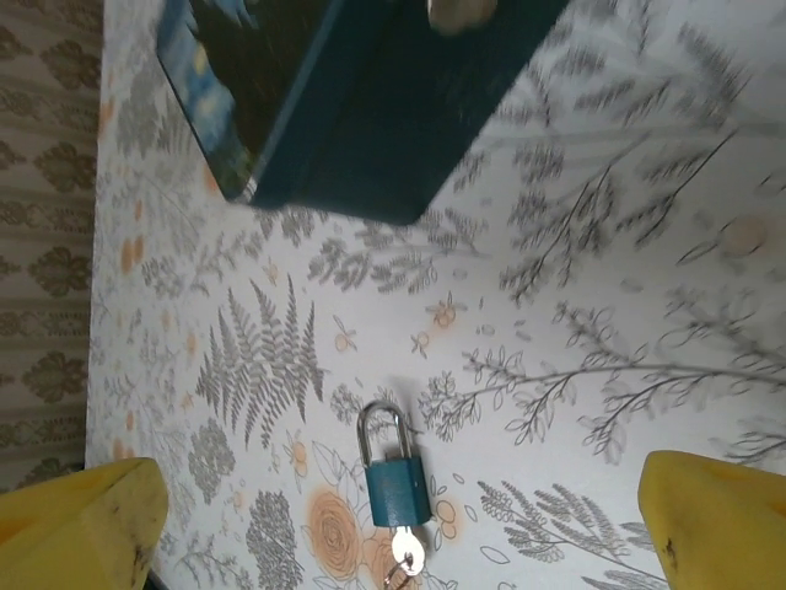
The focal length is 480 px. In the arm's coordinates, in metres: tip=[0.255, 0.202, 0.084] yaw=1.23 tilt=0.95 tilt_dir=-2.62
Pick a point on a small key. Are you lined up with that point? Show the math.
Small key: pixel (408, 550)
Spot straight below the gripper: (578, 431)
Error right in the image: about -0.070 m
Error up in the image: about -0.051 m
Image right, in the arm's axes = (cos(yaw), sin(yaw)) = (cos(1.23), sin(1.23)) = (0.334, 0.942)
Image up, in the arm's axes = (-sin(yaw), cos(yaw)) = (-0.942, 0.334)
Move = error right * image right + error up * image up = -0.070 * (0.334, 0.942) + (-0.051) * (-0.942, 0.334) = (0.025, -0.083) m
Target = tip + move = (0.255, 0.202) + (0.025, -0.083) = (0.280, 0.119) m
Distance to move = sqrt(0.025^2 + (-0.083)^2) = 0.087 m
Lined up (within 0.02 m)? 0.087 >= 0.02, so no
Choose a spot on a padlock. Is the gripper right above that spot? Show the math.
Padlock: pixel (397, 479)
Spot straight below the gripper: (578, 431)
Error right in the image: about -0.069 m
Error up in the image: about -0.024 m
Image right, in the arm's axes = (cos(yaw), sin(yaw)) = (cos(1.23), sin(1.23)) = (0.334, 0.942)
Image up, in the arm's axes = (-sin(yaw), cos(yaw)) = (-0.942, 0.334)
Move = error right * image right + error up * image up = -0.069 * (0.334, 0.942) + (-0.024) * (-0.942, 0.334) = (0.000, -0.073) m
Target = tip + move = (0.255, 0.202) + (0.000, -0.073) = (0.255, 0.129) m
Distance to move = sqrt(0.000^2 + (-0.073)^2) = 0.073 m
Lined up (within 0.02 m)? 0.073 >= 0.02, so no
